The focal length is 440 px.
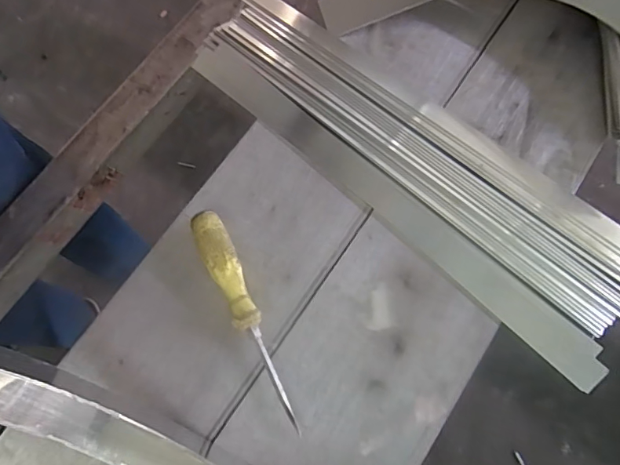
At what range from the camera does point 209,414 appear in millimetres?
377

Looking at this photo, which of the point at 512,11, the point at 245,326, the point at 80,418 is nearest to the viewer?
the point at 80,418

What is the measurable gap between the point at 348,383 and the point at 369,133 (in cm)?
23.7

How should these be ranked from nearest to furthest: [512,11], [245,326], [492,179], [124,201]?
[245,326] < [492,179] < [512,11] < [124,201]

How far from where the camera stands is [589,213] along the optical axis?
41.0 cm

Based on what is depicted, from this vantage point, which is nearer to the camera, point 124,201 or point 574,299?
point 574,299

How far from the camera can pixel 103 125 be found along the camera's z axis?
23.20 inches

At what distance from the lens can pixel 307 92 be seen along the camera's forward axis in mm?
453

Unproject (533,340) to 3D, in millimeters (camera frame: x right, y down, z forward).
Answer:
(194, 94, 384)

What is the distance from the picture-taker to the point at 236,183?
437 millimetres

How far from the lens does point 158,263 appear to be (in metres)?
0.41

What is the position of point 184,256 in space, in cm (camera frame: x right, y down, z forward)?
(-11.8, 2.2, 41.9)

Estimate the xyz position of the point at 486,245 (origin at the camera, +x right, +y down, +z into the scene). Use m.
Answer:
(0.161, 0.012, 0.404)

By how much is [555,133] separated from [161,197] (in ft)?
3.02

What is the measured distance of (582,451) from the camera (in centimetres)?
92.7

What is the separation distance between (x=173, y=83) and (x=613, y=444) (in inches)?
42.82

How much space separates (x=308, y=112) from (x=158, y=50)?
301mm

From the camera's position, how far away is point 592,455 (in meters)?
0.92

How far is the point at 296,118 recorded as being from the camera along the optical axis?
0.45 metres

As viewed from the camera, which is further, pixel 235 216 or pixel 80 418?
pixel 235 216

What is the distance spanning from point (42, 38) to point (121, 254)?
808 millimetres

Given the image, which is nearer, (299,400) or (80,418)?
(80,418)

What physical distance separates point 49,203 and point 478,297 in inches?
20.40
